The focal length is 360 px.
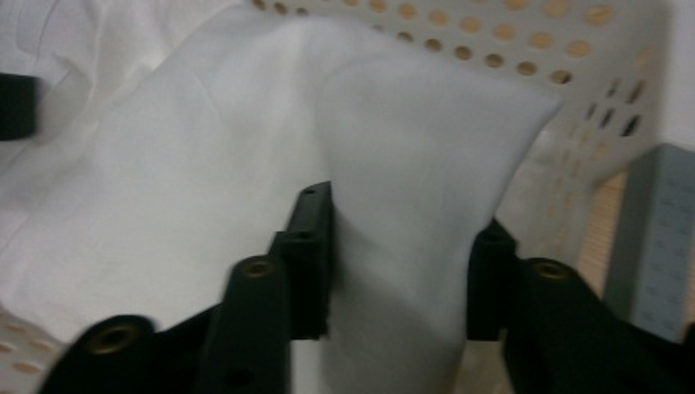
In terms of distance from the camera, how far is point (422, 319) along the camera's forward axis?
0.086 metres

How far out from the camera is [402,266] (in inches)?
3.55

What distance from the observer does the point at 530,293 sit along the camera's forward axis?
6.4 centimetres

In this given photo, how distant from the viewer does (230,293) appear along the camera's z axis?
0.063 metres

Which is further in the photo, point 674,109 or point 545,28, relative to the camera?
point 545,28

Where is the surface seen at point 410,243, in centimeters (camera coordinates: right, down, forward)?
(1.6, 1.2, 9.2)

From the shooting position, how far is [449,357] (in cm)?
8.5

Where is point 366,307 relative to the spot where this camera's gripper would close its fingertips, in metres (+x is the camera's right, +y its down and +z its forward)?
(-0.004, 0.022, -0.022)

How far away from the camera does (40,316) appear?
0.168 metres

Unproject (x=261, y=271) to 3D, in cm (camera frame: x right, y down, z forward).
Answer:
(-1.7, 1.5, 7.0)

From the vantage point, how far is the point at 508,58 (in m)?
0.165

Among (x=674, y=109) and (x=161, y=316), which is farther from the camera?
(x=161, y=316)

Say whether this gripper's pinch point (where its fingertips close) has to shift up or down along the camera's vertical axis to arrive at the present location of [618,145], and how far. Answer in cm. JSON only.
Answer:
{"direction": "up", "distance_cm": 2.4}

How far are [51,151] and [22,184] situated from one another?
24 millimetres

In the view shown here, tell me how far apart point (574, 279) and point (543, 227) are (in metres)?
0.102

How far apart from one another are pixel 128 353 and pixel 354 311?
0.052 metres

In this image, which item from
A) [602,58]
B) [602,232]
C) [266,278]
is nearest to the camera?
[266,278]

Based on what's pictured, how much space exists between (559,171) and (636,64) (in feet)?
0.175

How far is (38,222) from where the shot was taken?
7.26 inches

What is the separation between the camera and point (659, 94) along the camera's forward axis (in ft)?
0.341

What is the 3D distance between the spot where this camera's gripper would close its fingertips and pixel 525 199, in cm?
10.2

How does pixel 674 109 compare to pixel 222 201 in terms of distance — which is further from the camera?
pixel 222 201

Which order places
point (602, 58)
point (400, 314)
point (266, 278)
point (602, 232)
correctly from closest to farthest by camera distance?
point (266, 278)
point (400, 314)
point (602, 58)
point (602, 232)

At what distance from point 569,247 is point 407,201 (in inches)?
2.80

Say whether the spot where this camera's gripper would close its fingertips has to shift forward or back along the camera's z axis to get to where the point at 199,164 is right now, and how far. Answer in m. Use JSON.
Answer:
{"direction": "forward", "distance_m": 0.059}

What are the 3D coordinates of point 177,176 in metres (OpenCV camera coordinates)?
(-0.082, -0.010, 0.172)

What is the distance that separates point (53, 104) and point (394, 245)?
0.807 ft
